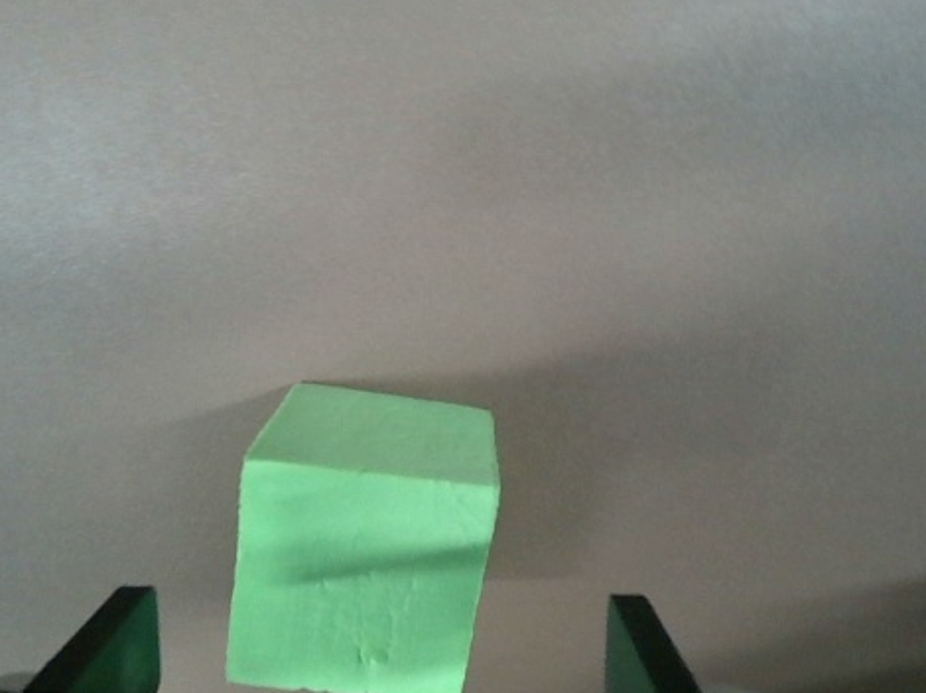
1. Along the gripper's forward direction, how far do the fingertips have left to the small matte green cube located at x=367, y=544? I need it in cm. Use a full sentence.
Measured along the approach axis, the fingertips are short of the small matte green cube located at x=367, y=544 by 1.7 centimetres.
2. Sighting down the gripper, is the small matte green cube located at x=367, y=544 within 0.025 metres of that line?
Yes
